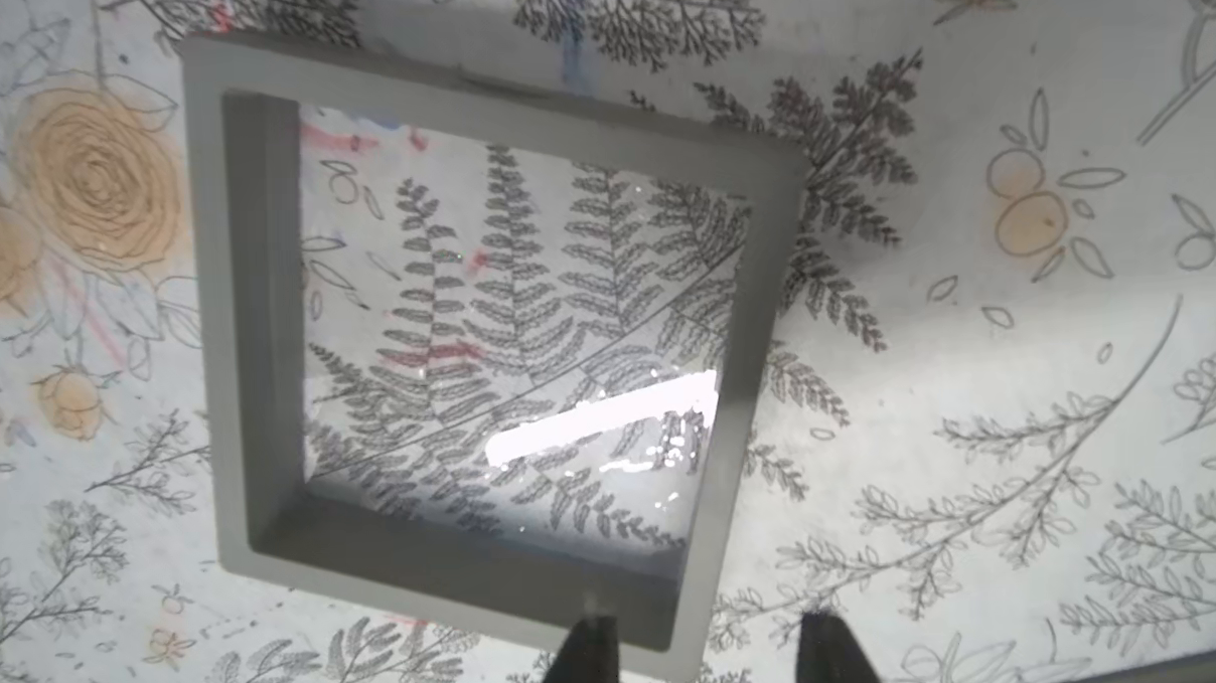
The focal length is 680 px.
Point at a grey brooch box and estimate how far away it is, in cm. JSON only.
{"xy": [303, 540], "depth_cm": 15.4}
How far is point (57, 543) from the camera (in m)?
0.18
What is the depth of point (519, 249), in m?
0.14
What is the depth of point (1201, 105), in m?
0.12
